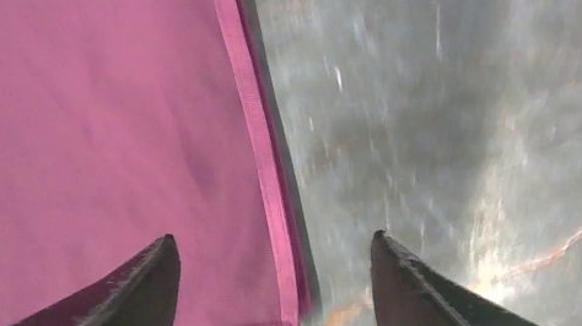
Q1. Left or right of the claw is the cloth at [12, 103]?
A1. left

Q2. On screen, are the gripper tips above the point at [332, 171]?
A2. no

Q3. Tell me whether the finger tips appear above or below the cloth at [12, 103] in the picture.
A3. below

